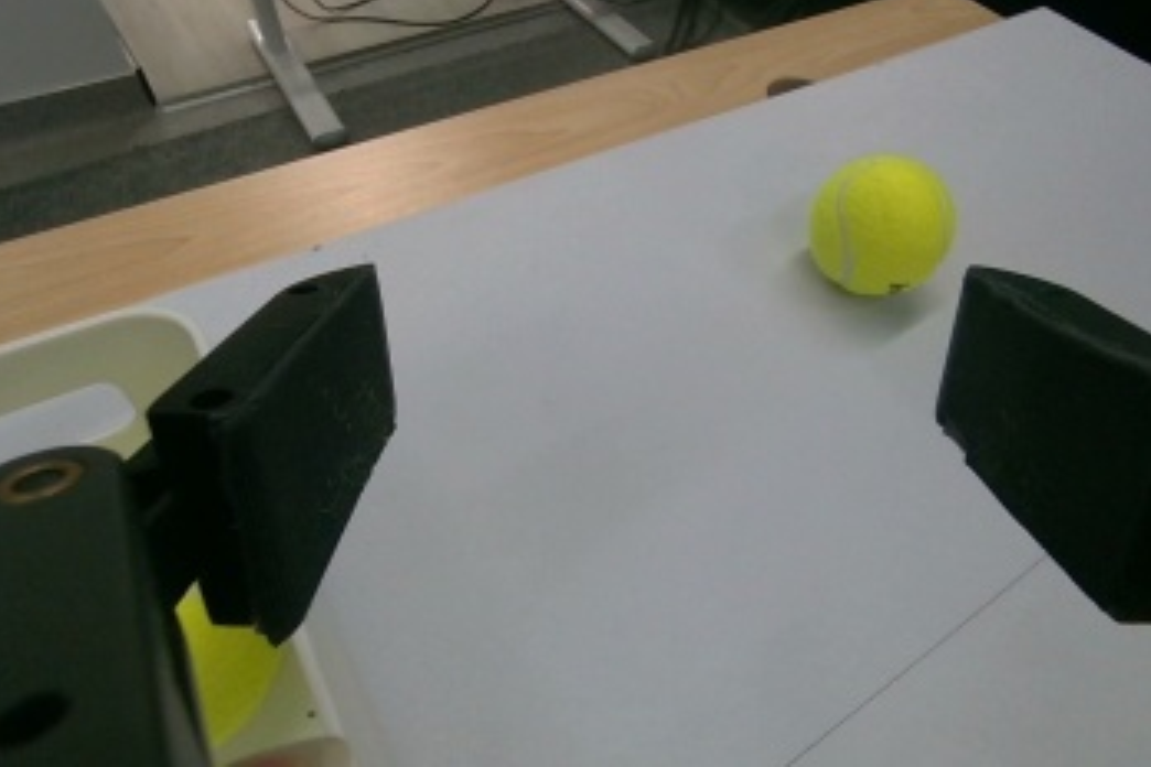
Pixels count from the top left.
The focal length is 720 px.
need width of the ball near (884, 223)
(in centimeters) 6.4 cm
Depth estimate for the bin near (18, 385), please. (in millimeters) 200 mm
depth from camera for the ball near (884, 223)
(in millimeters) 317 mm
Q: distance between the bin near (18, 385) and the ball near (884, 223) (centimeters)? 31.7 cm
